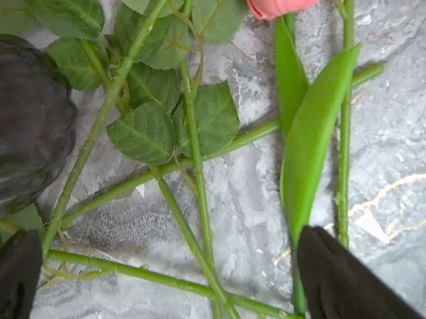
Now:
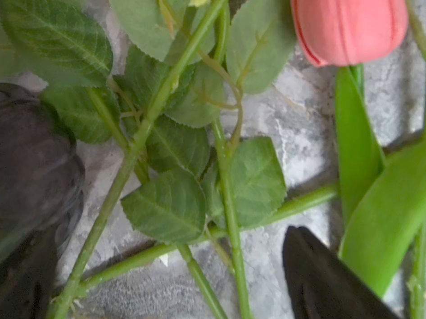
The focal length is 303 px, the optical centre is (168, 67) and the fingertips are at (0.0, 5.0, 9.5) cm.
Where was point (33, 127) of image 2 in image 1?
[37, 67]
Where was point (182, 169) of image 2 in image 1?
[155, 102]
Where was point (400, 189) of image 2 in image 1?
[317, 105]
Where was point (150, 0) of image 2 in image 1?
out of view
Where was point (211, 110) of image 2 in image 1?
[179, 53]
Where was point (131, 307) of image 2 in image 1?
[112, 235]
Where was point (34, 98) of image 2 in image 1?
[38, 51]
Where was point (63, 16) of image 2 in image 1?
out of view
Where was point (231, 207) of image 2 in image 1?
[196, 138]
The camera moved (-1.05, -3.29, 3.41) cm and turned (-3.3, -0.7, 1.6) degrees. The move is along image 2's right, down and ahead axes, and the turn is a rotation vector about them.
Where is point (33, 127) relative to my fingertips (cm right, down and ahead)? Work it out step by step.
Same point in image 1: (37, 67)
Lens distortion: small
With the camera's turn undone = (37, 67) rotated by (3.3, 0.7, -1.6) degrees = (41, 53)
Disparity in y = 53 - 127 = -74 px
Pixels from centre = 53 - 67 = -14 px
Depth = (focal length × move down - pixels from centre × move ahead) / disparity = (303 × (-3.29) - (-14) × 3.41) / (-74) = (-996.87 - (-47.74)) / (-74) = -949.13 / (-74) = 12.8 cm
Right of the camera = (x - centre x) × depth / focal length = (33 - 168) × 12.8 / 303 = -5.7 cm
Down from the camera = (y - centre y) × depth / focal length = (127 - 67) × 12.8 / 303 = 2.5 cm
Offset = (right, down, depth) - fingertips = (-5.7, 2.5, 12.8) - (0.0, 5.0, 9.5) = (-5.7, -2.5, 3.3) cm
Between the fingers? no
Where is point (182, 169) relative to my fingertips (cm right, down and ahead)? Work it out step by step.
Same point in image 1: (155, 102)
Lens distortion: small
With the camera's turn undone = (155, 102) rotated by (3.3, 0.7, -1.6) degrees = (159, 85)
Disparity in y = 85 - 169 = -84 px
Pixels from centre = 85 - 67 = 18 px
Depth = (focal length × move down - pixels from centre × move ahead) / disparity = (303 × (-3.29) - 18 × 3.41) / (-84) = (-996.87 - 61.38) / (-84) = -1058.25 / (-84) = 12.6 cm
Right of the camera ≈ 0.6 cm
Down from the camera ≈ 4.0 cm
Offset = (right, down, depth) - fingertips = (0.6, 4.0, 12.6) - (0.0, 5.0, 9.5) = (0.6, -1.0, 3.1) cm
Between the fingers? no
